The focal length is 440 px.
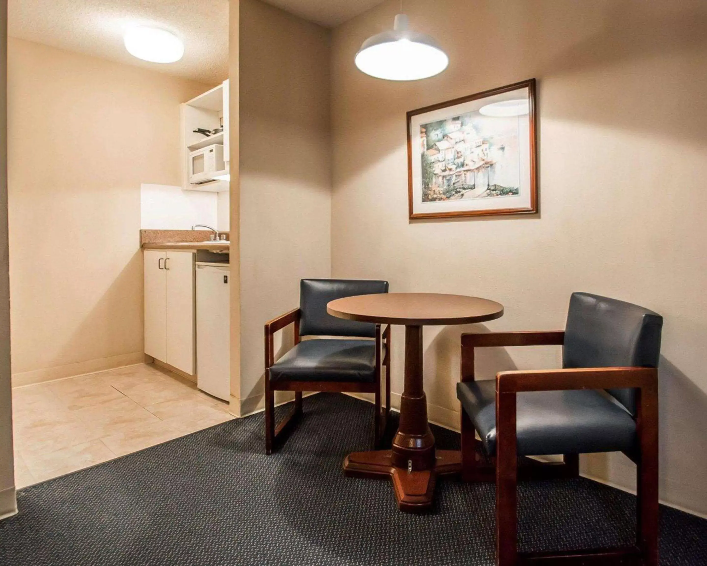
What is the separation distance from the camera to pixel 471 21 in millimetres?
2248

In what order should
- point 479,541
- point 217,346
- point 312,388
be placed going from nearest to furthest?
point 479,541
point 312,388
point 217,346

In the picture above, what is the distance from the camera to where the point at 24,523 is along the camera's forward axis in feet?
5.34

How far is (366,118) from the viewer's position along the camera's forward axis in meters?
2.82

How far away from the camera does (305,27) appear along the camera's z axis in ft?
9.52

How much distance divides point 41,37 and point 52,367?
94.1 inches

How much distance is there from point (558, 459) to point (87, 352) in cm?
341

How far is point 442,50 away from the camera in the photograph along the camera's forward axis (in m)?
1.83

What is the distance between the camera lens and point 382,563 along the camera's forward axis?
1408 mm

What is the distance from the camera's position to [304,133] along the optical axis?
2.93 meters

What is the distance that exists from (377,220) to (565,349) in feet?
4.56

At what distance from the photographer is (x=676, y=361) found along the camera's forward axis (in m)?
1.68

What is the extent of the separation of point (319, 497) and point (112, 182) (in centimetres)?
305

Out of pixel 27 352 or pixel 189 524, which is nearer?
pixel 189 524

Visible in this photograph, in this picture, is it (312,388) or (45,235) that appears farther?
(45,235)

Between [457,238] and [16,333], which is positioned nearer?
[457,238]

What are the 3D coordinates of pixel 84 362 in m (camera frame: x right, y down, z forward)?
(-2.14, 0.63, 3.46)

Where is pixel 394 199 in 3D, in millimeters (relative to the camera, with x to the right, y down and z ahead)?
(252, -510, 2674)

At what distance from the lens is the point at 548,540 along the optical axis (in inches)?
59.5

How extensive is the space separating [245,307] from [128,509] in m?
1.21

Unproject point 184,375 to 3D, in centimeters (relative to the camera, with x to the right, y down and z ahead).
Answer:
(-129, 70, 334)

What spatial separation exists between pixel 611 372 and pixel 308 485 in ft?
4.19

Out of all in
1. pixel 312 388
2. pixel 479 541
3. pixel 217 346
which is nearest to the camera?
pixel 479 541
